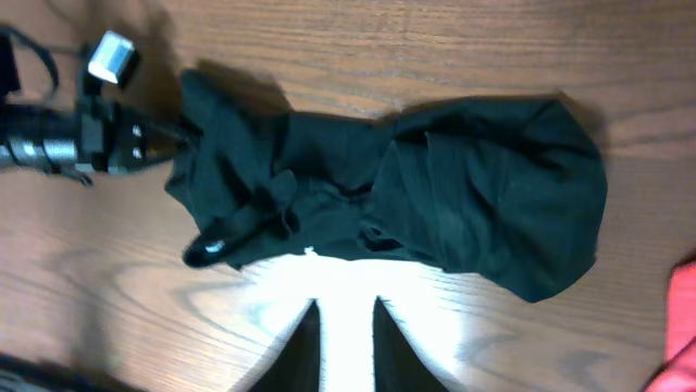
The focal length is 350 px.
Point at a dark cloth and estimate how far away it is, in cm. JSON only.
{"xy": [460, 188], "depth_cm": 29.9}
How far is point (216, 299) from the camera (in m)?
0.420
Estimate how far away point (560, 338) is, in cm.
32.9
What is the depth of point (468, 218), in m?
0.299
